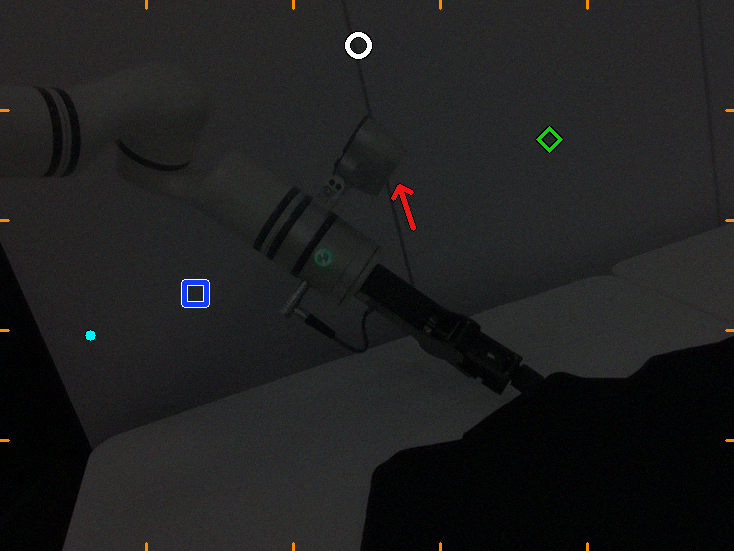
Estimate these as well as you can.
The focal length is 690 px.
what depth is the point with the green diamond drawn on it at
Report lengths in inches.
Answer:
31.0 inches
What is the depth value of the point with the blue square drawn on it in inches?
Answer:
29.8 inches
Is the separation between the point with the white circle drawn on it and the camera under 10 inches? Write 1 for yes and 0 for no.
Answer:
0
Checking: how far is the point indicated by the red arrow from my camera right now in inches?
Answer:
30.3 inches
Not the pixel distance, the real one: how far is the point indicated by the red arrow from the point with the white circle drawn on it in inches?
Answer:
6.1 inches
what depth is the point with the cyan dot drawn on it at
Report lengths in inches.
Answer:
29.3 inches
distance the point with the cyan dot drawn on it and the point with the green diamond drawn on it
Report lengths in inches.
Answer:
21.6 inches
